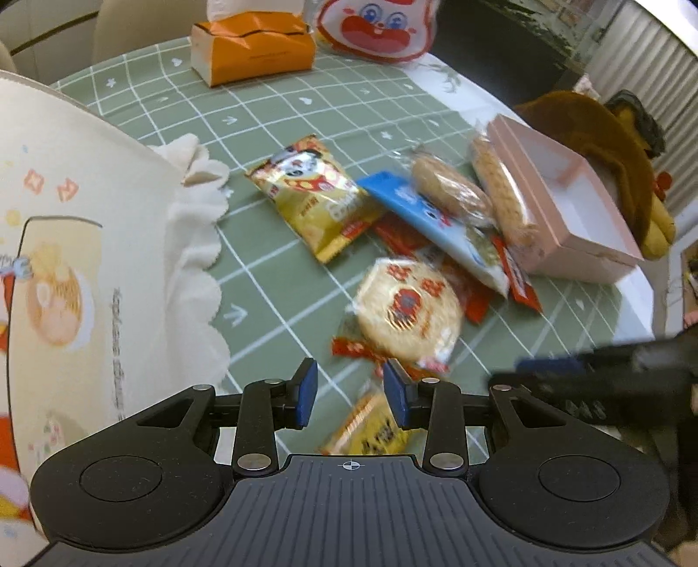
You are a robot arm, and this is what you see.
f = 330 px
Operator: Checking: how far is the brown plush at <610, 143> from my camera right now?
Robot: 596 mm
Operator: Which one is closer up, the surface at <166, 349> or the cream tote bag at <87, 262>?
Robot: the cream tote bag at <87, 262>
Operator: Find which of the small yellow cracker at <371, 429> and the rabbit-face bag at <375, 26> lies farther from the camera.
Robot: the rabbit-face bag
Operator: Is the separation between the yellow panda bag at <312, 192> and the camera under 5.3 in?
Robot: no
